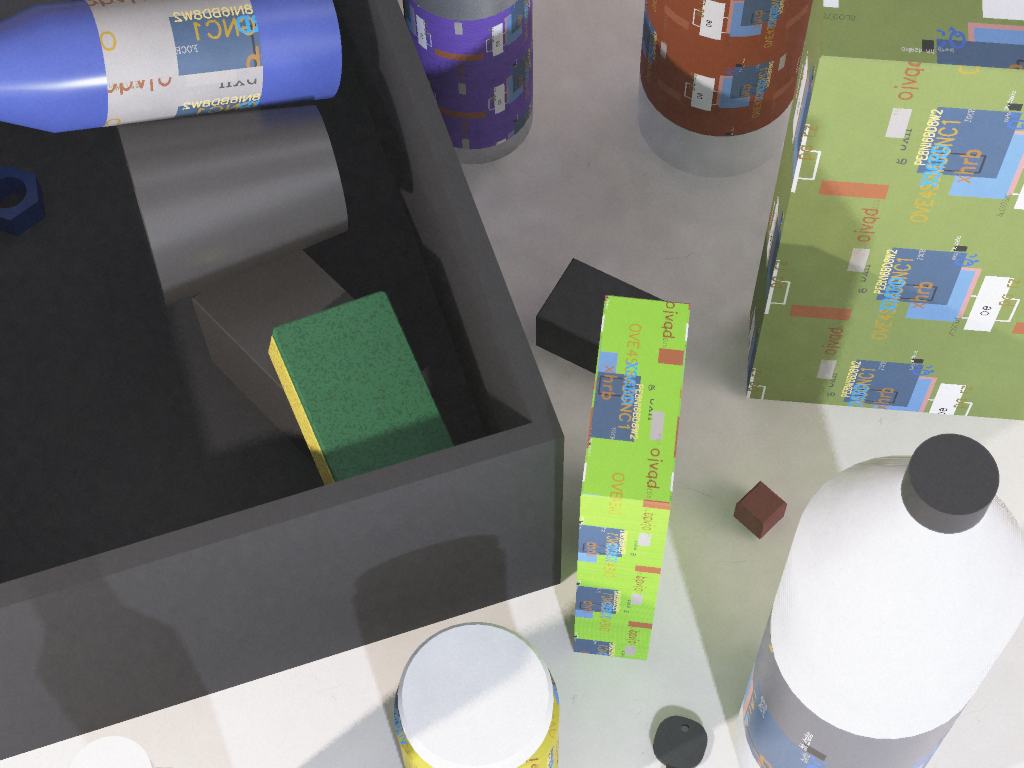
### Using depth, how far is the sponge near column 357, row 388 from the cup near column 232, row 192? Measure in centimetres. Digits only.
11.0

### Guess how far the sponge near column 357, row 388 is from the lens. Measure in centimetres. Digits only.
87.5

### Please estimate how far the block near column 760, row 509 lies from the key near column 680, row 742. Measure in centimetres. Digits only.
12.4

### Let me know the depth of the cup near column 232, row 192. Measure in centimetres. Digits only.
87.5

### Please report the distance between the lens and the block near column 760, row 509. Measure in centimetres. Digits only.
92.9

### How far does the key near column 680, row 742 lie from the point of view of this shot? Measure in centimetres. Digits only.
88.9

